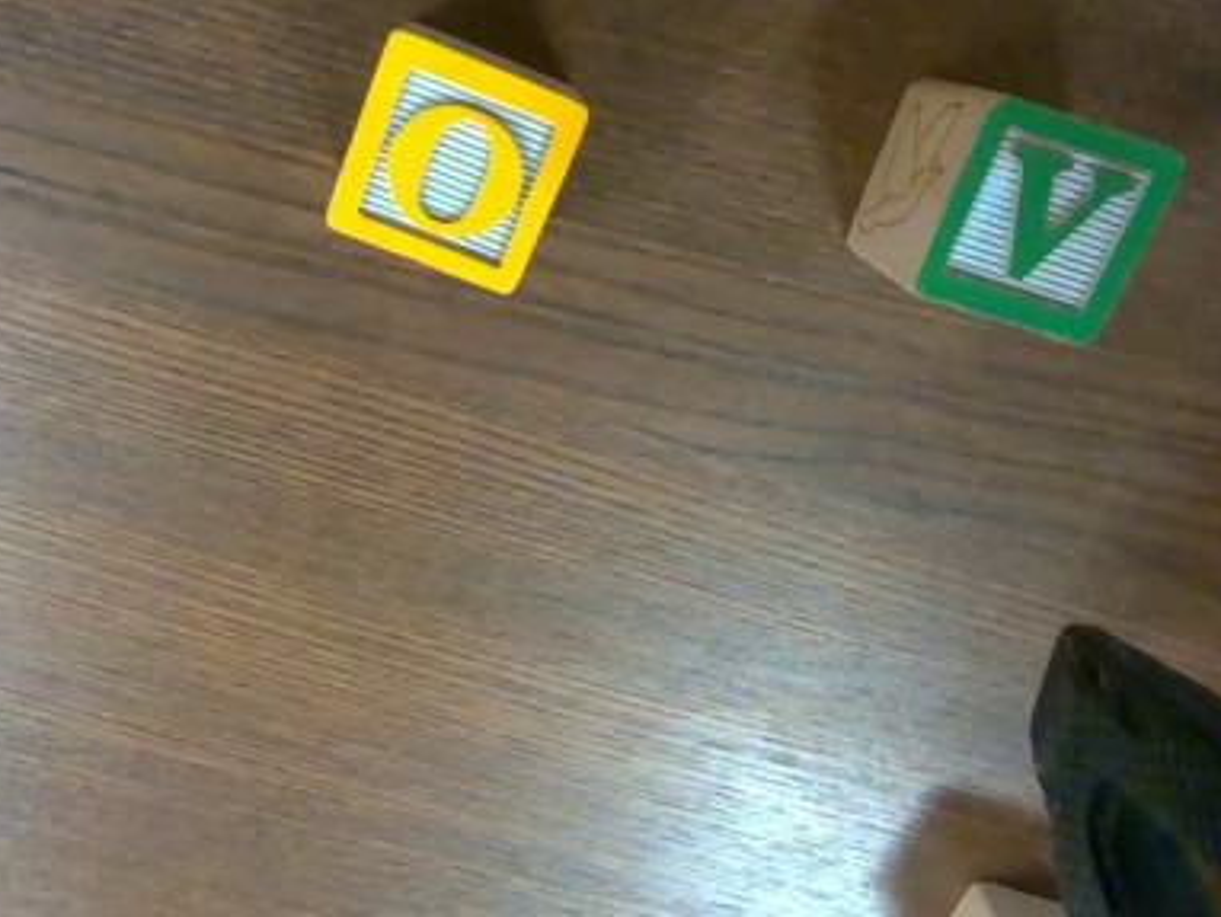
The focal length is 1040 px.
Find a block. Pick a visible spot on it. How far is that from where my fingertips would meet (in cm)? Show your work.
Where the fingertips would meet: at (450, 712), depth ≈ 9.5 cm
Block: at (1018, 196), depth ≈ 14.8 cm
Ahead = object depth - fingertip depth = 14.8 - 9.5 = 5.3 cm
Right of the fingertips ≈ 8.1 cm
Down from the fingertips ≈ -5.5 cm
Straight-line distance = √(ahead² + right² + down²) = √(5.3² + 8.1² + (-5.5)²) = 11.1 cm
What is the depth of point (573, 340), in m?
0.189
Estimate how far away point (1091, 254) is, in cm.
15.0
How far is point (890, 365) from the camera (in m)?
0.189
